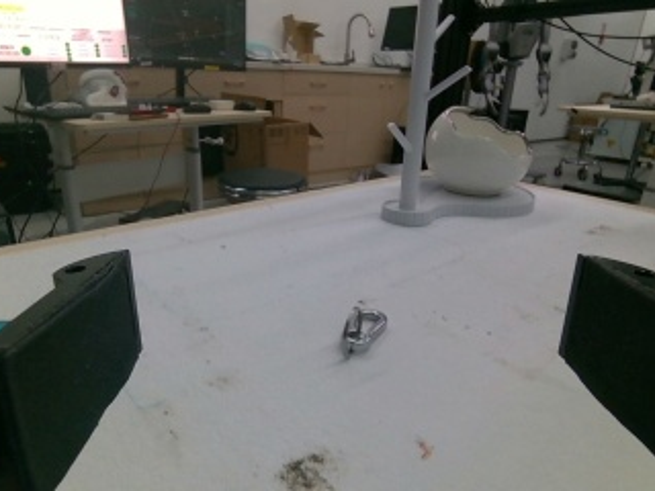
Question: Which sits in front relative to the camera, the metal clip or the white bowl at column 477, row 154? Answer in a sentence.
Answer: Between the metal clip and the white bowl at column 477, row 154, the lens is nearest to the metal clip.

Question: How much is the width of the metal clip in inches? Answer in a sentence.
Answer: The span of the metal clip from edge to edge is 0.8 inches.

